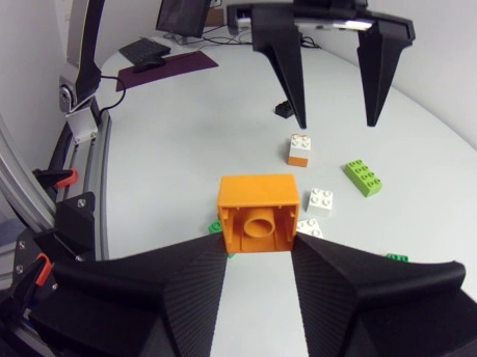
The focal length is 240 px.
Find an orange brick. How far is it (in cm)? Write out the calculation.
Pixel: (257, 200)
Endpoints: (218, 214), (297, 212)
Apparent size = sqrt((297 - 218)**2 + (214 - 212)**2) = 79 px
Actual size ~ 3.2 cm
Distance = focal length * actual size / apparent size = 240 * 3.2 / 79 = 9.7 cm
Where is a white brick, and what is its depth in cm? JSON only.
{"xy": [319, 207], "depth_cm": 30.4}
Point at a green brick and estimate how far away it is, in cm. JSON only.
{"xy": [361, 175], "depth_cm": 35.0}
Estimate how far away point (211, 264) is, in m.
0.075
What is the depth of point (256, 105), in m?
0.527
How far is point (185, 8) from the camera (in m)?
0.871
